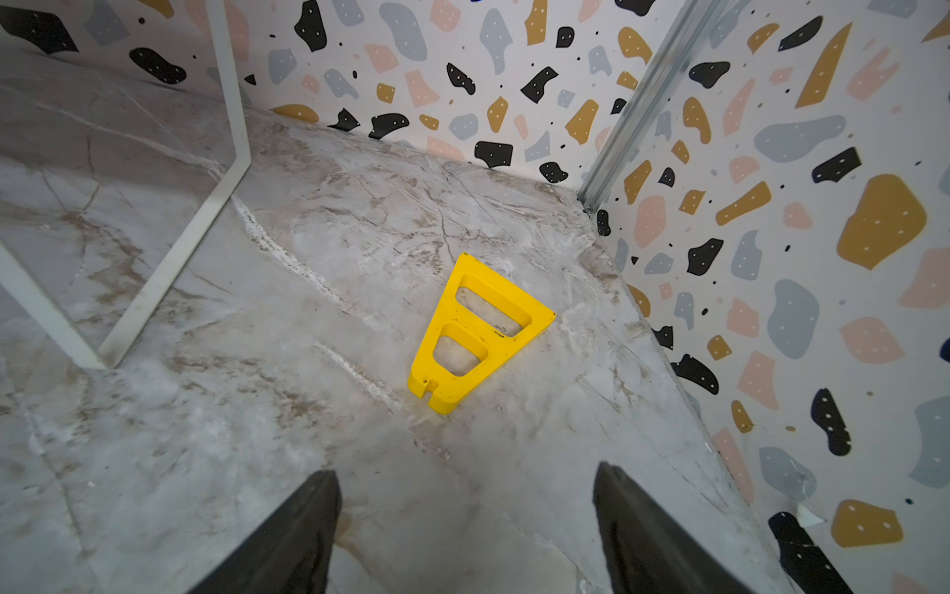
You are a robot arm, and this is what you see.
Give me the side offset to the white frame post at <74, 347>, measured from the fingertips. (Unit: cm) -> 18.3 centimetres to the left.
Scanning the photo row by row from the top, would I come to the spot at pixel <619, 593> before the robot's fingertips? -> No.
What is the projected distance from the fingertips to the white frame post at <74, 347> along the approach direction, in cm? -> 6.3 centimetres.
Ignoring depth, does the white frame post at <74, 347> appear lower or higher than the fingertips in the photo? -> Higher.
